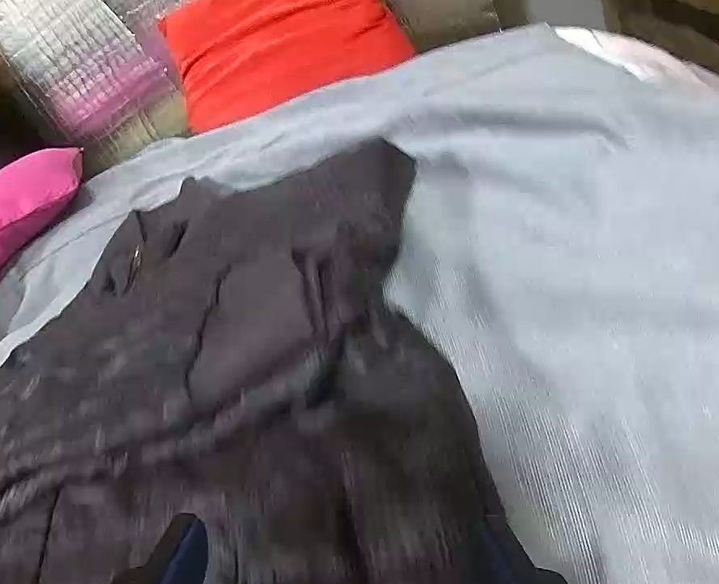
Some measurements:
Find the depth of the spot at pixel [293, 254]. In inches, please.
11 in
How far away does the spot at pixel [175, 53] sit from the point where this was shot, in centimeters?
86 cm
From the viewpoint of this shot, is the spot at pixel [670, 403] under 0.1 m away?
no
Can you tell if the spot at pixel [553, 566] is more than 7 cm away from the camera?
yes
